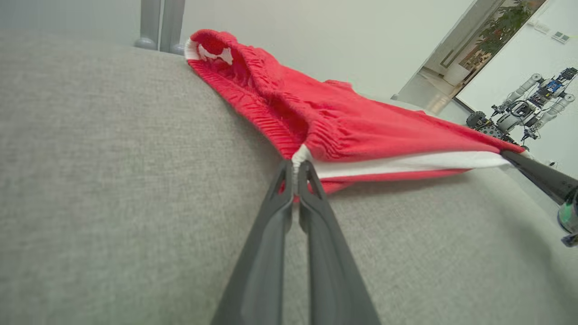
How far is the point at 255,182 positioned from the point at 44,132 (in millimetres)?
101

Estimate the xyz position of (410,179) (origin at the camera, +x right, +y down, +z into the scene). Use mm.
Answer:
(115, 23, 205)

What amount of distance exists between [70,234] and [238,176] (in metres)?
0.07

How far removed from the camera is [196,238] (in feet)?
0.30

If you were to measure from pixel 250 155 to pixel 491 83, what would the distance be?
12.663ft

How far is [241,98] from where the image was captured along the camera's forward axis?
0.540 ft

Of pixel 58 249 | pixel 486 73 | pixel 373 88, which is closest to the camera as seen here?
pixel 58 249

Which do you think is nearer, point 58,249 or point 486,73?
point 58,249

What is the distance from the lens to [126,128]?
0.12m

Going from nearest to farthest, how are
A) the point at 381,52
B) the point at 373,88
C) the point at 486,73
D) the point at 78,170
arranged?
the point at 78,170
the point at 381,52
the point at 373,88
the point at 486,73

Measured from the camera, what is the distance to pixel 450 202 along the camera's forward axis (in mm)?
211

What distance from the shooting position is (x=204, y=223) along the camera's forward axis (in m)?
0.10

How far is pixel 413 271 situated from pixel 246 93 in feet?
0.54

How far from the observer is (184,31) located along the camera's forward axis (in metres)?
0.47

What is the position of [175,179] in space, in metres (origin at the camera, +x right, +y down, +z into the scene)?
(-0.055, 0.012, 0.106)

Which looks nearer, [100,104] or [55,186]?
[55,186]

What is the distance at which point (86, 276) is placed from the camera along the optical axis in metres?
0.07

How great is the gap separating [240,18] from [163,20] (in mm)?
164

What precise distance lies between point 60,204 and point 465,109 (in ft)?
12.98

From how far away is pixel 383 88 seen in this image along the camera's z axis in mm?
961

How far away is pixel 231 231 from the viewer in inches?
3.94

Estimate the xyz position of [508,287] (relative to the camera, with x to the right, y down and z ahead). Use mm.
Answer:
(173, 104, 161)

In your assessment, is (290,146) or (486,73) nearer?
(290,146)
